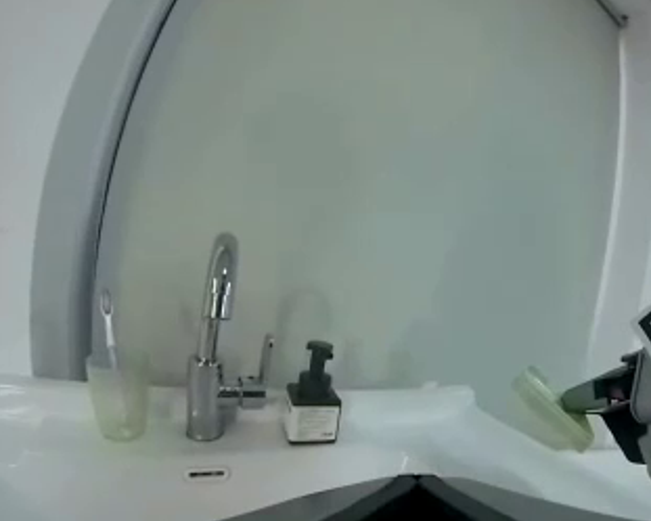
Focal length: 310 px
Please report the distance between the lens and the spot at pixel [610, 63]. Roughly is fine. Close to 96 centimetres.
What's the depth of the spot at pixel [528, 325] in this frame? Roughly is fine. Depth: 80 centimetres.
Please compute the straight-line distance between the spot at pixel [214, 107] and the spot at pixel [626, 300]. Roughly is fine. I'd say 141 centimetres.
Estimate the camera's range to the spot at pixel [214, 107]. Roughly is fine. 59 centimetres from the camera.
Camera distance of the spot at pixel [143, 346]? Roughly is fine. Its depth is about 55 centimetres.
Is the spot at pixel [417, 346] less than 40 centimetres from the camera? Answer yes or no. no
